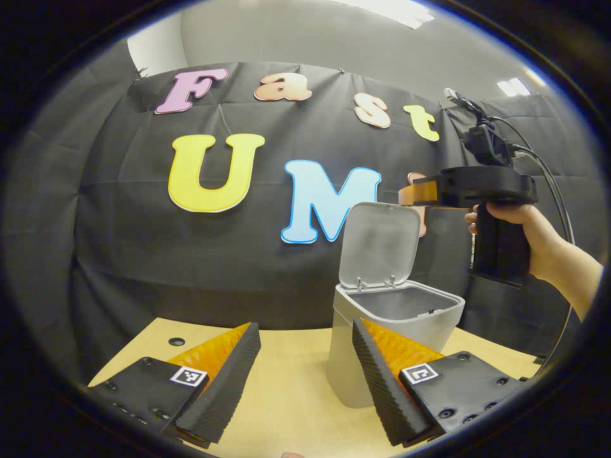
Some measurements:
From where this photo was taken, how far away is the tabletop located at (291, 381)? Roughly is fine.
The camera is 14 in from the tabletop located at (291, 381).
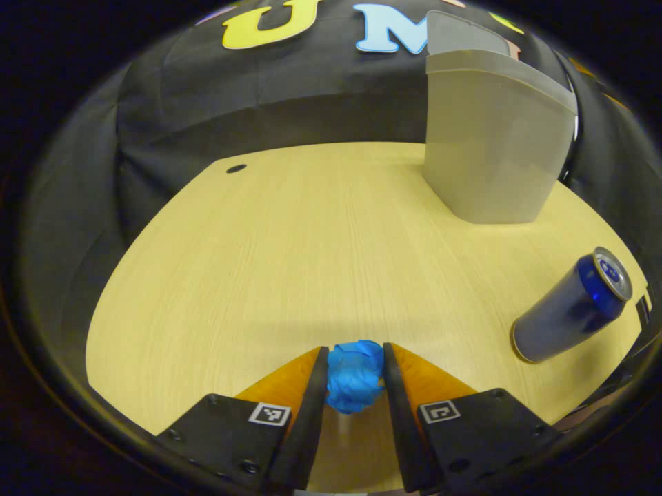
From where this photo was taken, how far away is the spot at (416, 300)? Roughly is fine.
The camera is 7 in from the spot at (416, 300).
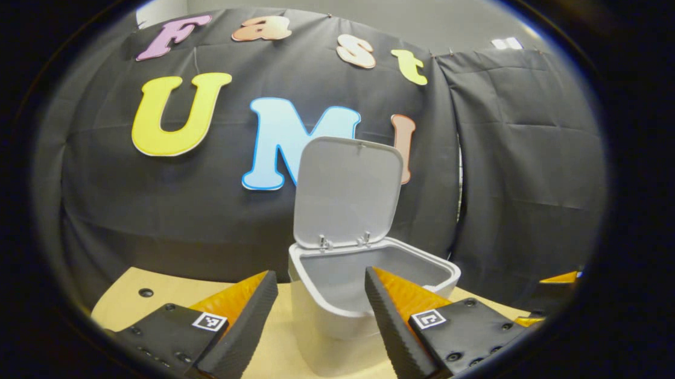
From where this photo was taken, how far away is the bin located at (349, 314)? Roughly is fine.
The camera is 6 in from the bin located at (349, 314).
